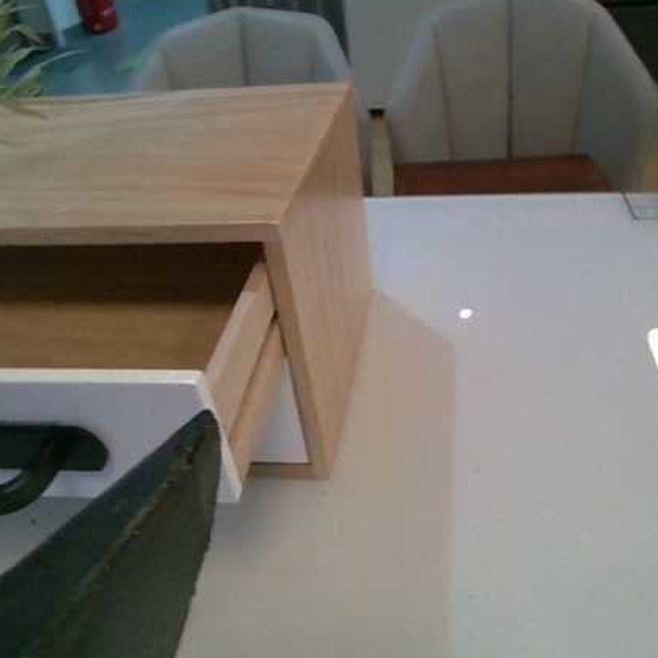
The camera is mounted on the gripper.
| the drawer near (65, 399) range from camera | 0.27 m |
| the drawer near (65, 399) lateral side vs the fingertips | left |
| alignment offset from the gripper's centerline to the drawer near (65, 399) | left: 0.15 m, down: 0.10 m |
